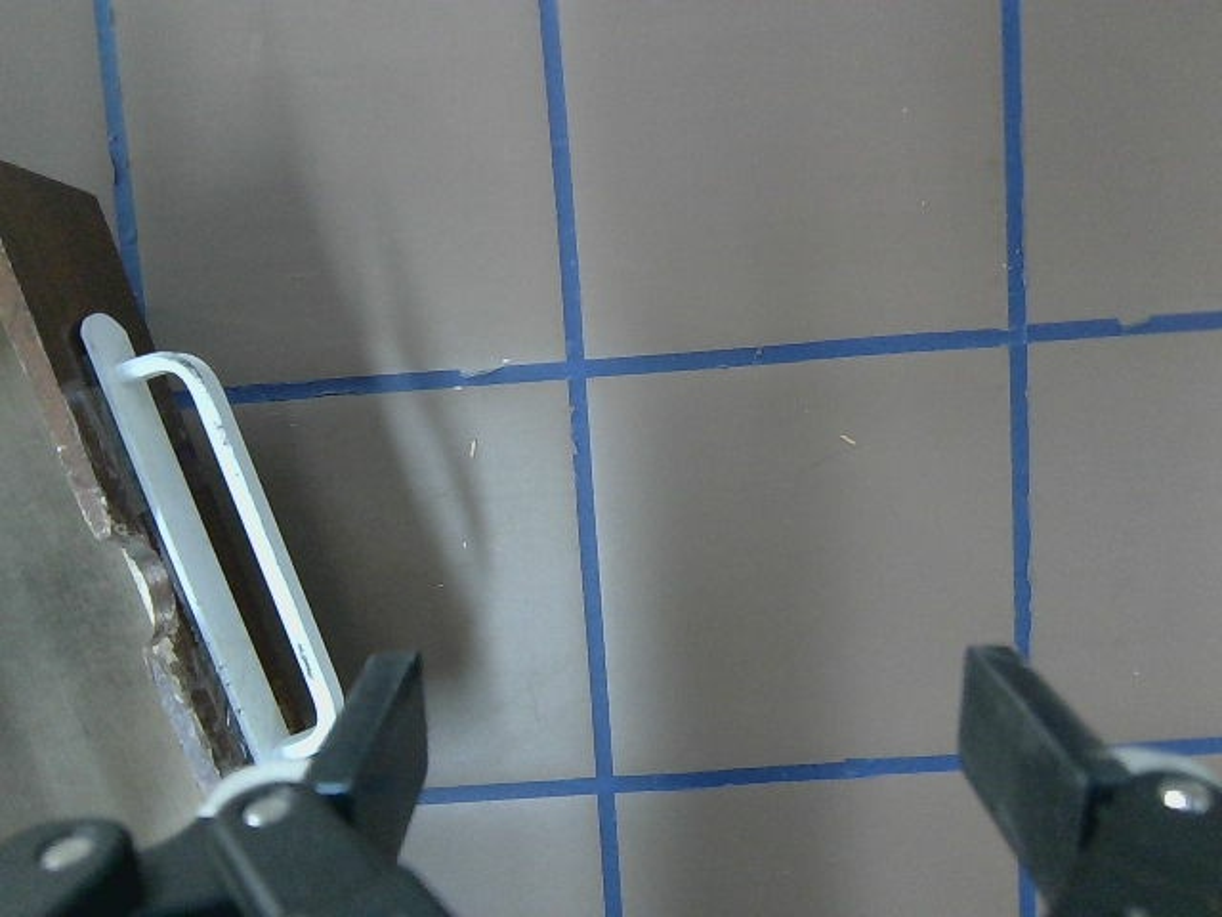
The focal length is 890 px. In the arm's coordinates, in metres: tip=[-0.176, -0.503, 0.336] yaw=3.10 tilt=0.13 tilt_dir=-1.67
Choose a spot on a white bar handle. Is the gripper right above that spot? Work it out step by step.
White bar handle: pixel (125, 373)
Spot straight below the gripper: (657, 481)
Offset right in the picture ≈ -0.200 m
Offset up in the picture ≈ 0.060 m
Picture right, in the arm's axes = (cos(yaw), sin(yaw)) = (cos(3.10), sin(3.10)) = (-0.999, 0.042)
Picture up, in the arm's axes = (-sin(yaw), cos(yaw)) = (-0.042, -0.999)
Move = offset right × picture right + offset up × picture up = -0.200 × (-0.999, 0.042) + 0.060 × (-0.042, -0.999) = (0.197, -0.068) m
New position = tip + move = (-0.176, -0.503) + (0.197, -0.068) = (0.021, -0.571) m
Length of the move = √(0.197² + (-0.068)²) = 0.208 m
Lined up (within 0.02 m)? 0.208 ≥ 0.02, so no
